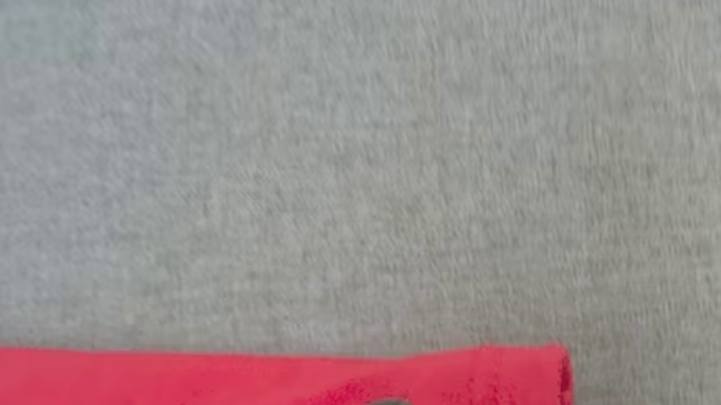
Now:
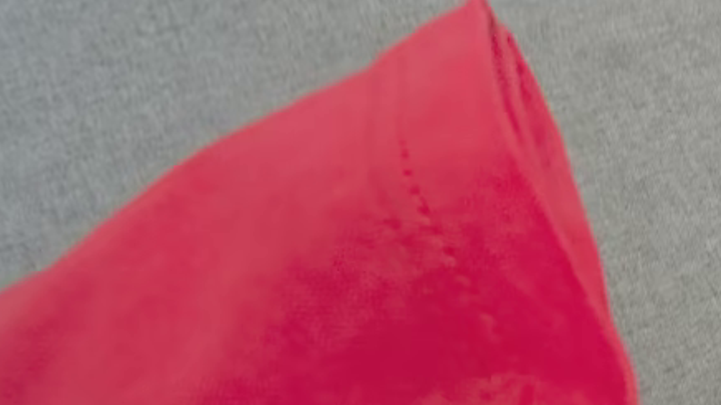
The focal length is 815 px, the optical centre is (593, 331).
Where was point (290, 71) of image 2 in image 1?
out of view
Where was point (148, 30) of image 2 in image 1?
out of view
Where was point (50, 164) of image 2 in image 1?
out of view
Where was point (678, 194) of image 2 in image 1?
out of view
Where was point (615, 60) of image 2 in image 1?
out of view
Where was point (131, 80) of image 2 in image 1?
out of view
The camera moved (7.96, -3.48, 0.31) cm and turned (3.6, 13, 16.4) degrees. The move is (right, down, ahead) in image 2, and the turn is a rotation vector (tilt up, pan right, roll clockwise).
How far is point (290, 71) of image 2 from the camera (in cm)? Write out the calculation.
Match in image 1: out of view, so can't triangulate
Depth by eye ≈ 20.3 cm
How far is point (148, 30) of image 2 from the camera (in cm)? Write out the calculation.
Match in image 1: out of view, so can't triangulate
Depth by eye ≈ 20.1 cm
